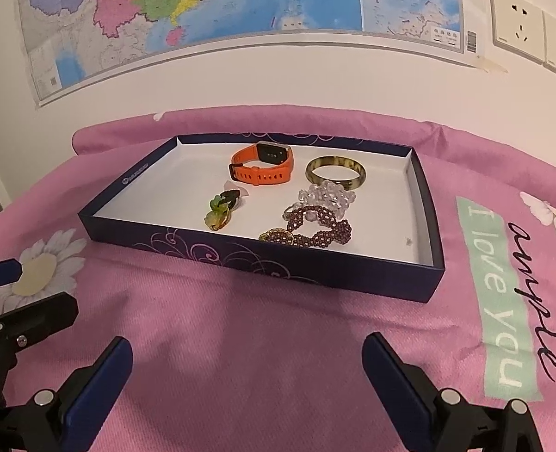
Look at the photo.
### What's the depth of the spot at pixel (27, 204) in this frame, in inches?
12.8 inches

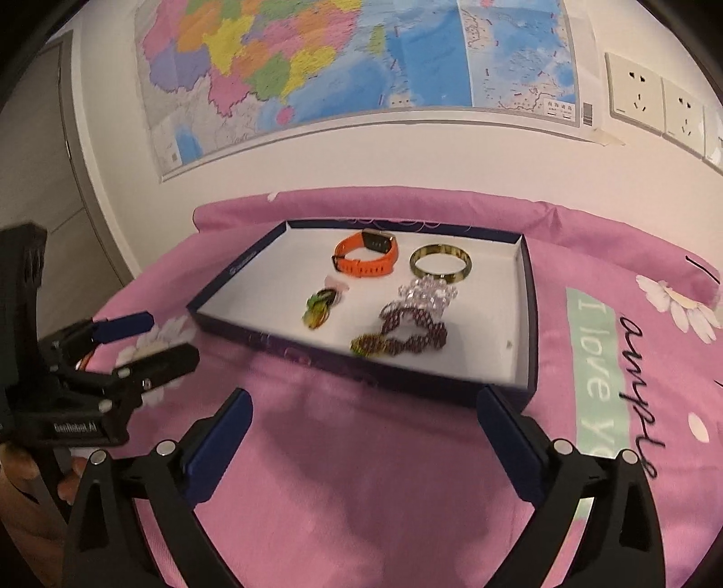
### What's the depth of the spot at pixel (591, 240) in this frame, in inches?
9.8 inches

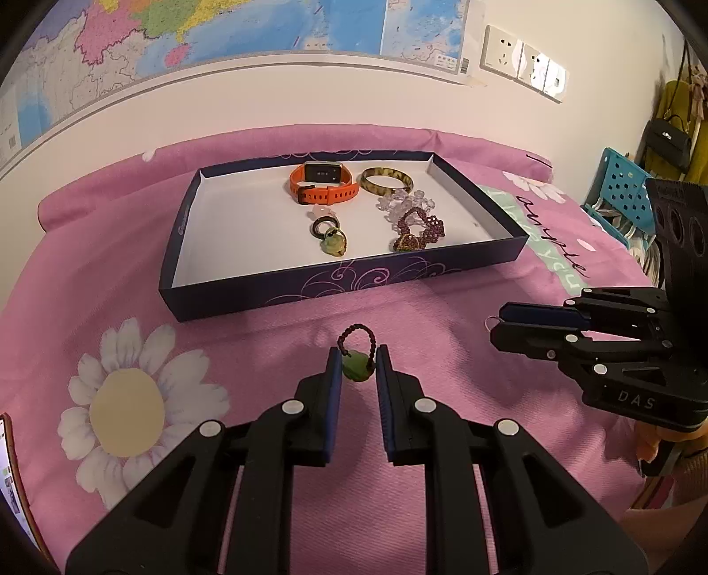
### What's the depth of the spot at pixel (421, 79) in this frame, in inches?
12.4 inches

